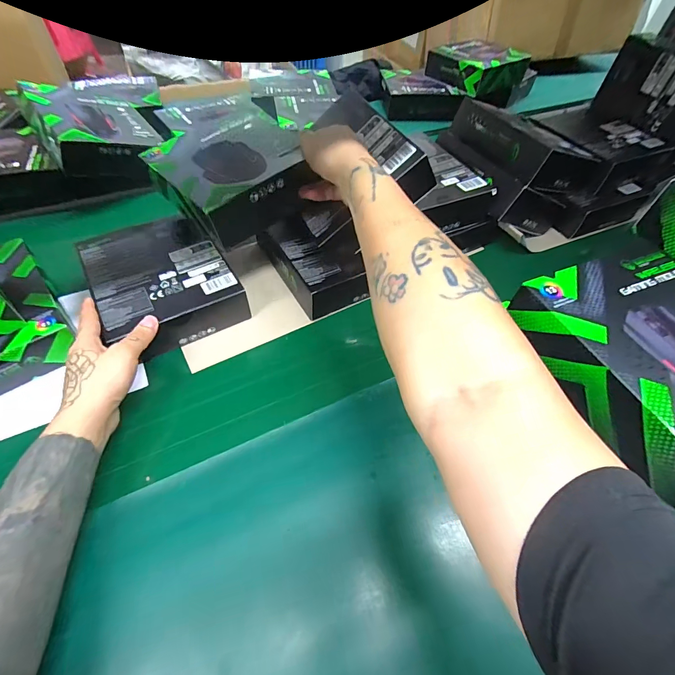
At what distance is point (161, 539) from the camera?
309 millimetres

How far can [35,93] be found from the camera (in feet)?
1.83

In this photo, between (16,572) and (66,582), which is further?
(66,582)

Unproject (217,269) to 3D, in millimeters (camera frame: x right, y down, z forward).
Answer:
(-150, -85, 453)

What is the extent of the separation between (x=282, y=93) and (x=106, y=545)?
2.682 feet

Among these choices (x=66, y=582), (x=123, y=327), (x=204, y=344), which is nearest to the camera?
(x=66, y=582)

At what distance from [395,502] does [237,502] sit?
0.491 ft

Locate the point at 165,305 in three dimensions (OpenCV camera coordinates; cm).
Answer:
(-19.7, -3.6, 41.5)

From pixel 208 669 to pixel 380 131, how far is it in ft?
1.79

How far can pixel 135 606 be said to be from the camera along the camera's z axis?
0.923ft

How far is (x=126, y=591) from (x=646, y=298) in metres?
0.47

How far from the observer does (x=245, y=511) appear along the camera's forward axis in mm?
336

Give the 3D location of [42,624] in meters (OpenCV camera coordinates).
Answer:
(-0.197, 0.193, 0.243)

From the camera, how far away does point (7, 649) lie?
21.5 cm

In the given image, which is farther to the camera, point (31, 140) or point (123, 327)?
point (31, 140)

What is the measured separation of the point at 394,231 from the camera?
0.27 metres

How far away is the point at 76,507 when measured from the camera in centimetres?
28.9

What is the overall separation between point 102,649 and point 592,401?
0.41m

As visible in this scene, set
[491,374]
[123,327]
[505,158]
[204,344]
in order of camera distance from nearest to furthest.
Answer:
[491,374] → [123,327] → [204,344] → [505,158]

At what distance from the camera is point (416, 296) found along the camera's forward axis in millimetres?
237

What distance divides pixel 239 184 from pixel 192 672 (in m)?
0.42

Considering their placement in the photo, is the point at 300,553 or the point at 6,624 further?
the point at 300,553

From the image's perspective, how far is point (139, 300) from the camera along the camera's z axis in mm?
416
